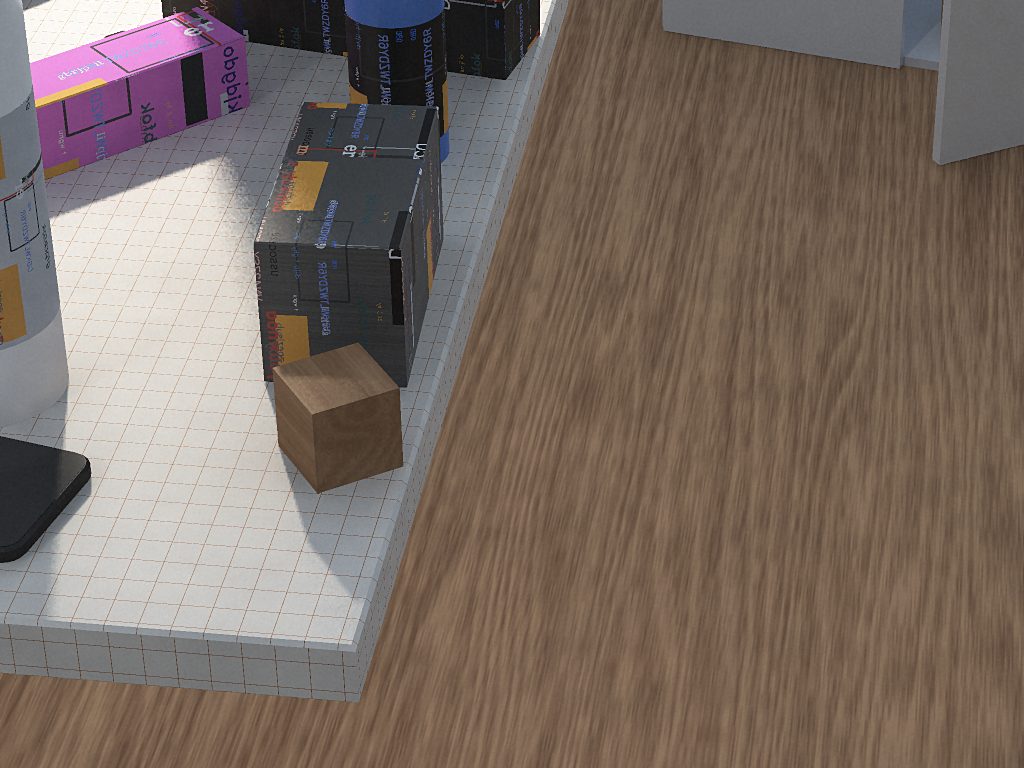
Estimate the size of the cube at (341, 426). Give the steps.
True span ≈ 5.7 cm
Edges: (320, 354), (357, 480)
Span in the image = sqrt((357 - 320)^2 + (480 - 354)^2) = 131 px
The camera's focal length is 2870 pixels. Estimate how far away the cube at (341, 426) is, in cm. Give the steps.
Distance = focal length * true span / span in the image = 2870 * 5.7 / 131 = 124.9 cm
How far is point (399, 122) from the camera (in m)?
1.35
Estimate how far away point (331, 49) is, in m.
1.57
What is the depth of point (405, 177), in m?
1.31
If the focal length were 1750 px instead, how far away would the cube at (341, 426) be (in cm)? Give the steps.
Distance = focal length * true span / span in the image = 1750 * 5.7 / 131 = 76.1 cm
